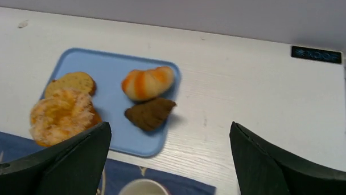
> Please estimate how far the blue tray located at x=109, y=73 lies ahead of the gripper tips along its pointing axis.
Something like 308 millimeters.
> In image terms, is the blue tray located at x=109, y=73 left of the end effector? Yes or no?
Yes
